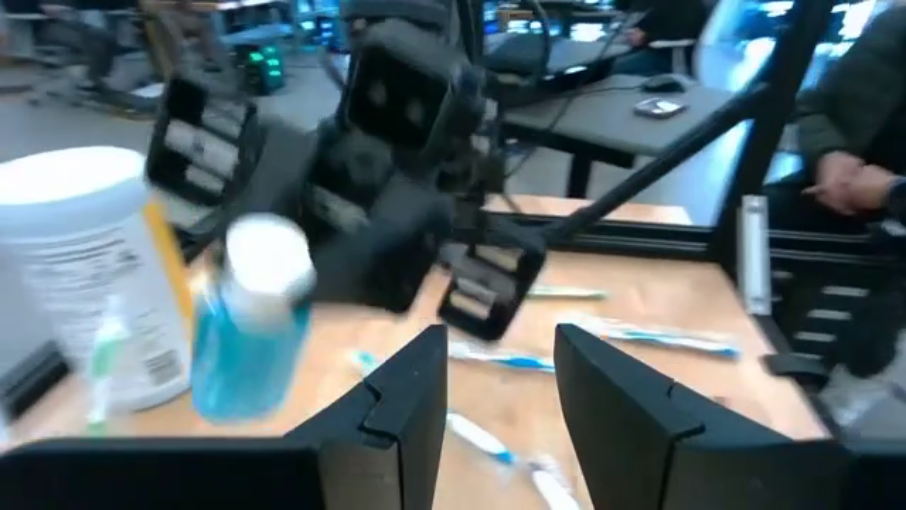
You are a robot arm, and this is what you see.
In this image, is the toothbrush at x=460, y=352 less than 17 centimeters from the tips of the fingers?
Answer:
No.
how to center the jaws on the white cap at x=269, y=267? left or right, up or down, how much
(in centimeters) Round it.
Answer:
Left by 6 centimeters; up by 1 centimeter.
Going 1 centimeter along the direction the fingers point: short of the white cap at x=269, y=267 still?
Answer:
Yes.
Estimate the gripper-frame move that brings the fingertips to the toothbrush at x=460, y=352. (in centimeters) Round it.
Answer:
It's 1 centimeter to the left, 20 centimeters down and 32 centimeters forward.
